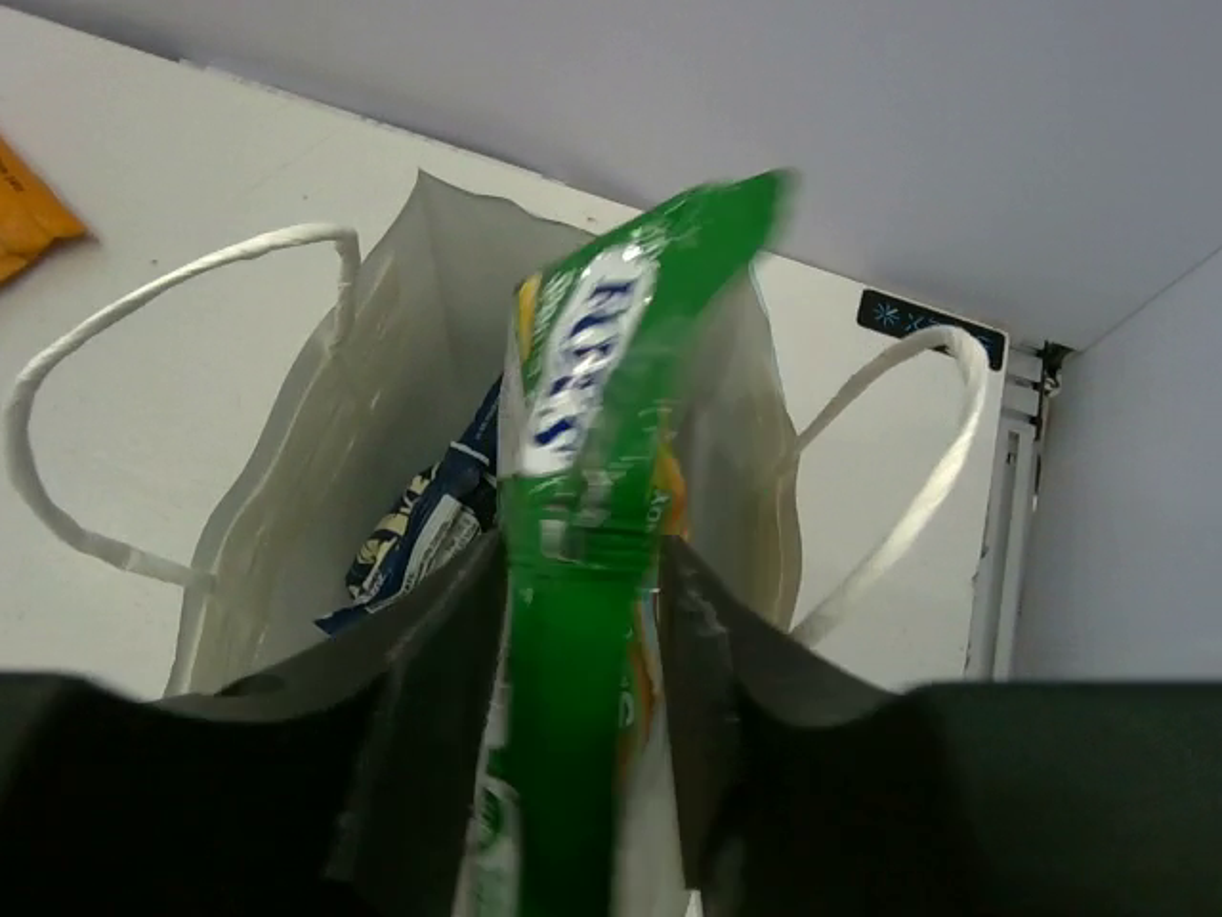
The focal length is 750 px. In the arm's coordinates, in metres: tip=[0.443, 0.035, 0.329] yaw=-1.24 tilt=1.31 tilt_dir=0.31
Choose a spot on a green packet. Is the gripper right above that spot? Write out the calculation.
Green packet: pixel (608, 319)
Spot straight below the gripper: (580, 553)
Offset right in the picture ≈ 0.003 m
Offset up in the picture ≈ 0.037 m
Picture right, in the arm's axes = (cos(yaw), sin(yaw)) = (cos(-1.24), sin(-1.24)) = (0.325, -0.946)
Picture up, in the arm's axes = (-sin(yaw), cos(yaw)) = (0.946, 0.325)
Move = offset right × picture right + offset up × picture up = 0.003 × (0.325, -0.946) + 0.037 × (0.946, 0.325) = (0.036, 0.009) m
Goal = tip + move = (0.443, 0.035) + (0.036, 0.009) = (0.479, 0.044) m
Length of the move = √(0.036² + 0.009²) = 0.037 m
Lined up (within 0.02 m)? 0.037 ≥ 0.02, so no
